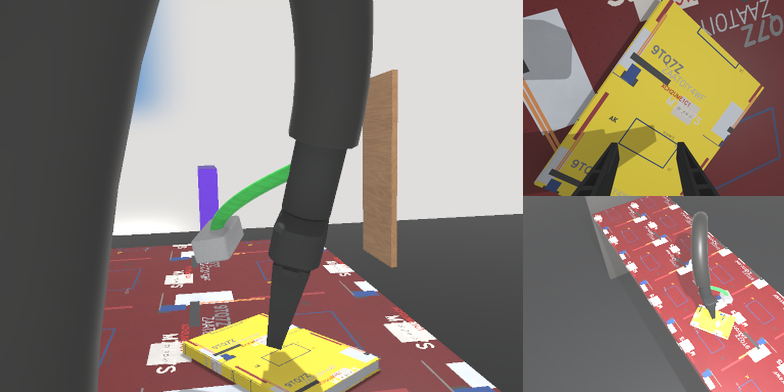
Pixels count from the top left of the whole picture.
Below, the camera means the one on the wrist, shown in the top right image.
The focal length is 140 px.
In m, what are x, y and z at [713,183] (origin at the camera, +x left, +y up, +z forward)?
(-0.068, -0.096, 0.159)

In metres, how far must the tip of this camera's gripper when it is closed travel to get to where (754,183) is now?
0.16

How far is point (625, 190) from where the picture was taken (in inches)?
4.97

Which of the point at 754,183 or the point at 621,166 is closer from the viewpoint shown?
the point at 621,166

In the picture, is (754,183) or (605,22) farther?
(754,183)

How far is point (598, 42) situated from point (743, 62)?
0.14 m

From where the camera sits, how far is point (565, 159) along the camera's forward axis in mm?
112

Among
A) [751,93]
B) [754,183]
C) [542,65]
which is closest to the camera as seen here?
[542,65]

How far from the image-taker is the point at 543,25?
0.10 meters

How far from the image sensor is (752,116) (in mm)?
154

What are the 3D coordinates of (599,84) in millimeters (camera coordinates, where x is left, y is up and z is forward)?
(46, 12, 119)

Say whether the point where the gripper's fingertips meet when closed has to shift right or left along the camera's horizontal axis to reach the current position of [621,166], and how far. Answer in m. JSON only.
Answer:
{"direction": "left", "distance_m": 0.024}

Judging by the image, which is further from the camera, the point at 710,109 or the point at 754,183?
the point at 754,183

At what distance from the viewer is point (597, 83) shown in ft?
0.39

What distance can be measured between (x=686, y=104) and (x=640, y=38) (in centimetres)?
6.7

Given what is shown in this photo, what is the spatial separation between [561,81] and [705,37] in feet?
0.41

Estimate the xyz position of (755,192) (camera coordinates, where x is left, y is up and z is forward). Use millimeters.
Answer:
(-127, -117, 173)

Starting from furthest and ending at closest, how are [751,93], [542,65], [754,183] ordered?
[754,183] → [751,93] → [542,65]

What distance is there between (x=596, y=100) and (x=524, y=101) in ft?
0.19

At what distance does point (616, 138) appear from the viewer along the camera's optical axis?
11.7 centimetres

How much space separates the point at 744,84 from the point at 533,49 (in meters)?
0.18

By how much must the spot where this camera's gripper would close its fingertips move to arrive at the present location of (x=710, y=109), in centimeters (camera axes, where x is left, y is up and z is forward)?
(-5.6, 2.6, 3.1)

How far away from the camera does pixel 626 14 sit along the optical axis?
0.375 feet

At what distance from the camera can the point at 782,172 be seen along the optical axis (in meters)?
0.18

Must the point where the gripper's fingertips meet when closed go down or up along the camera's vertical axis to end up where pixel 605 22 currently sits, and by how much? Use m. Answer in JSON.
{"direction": "up", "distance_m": 0.097}

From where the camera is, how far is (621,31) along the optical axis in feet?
0.38

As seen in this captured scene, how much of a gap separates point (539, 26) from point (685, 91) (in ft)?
0.40
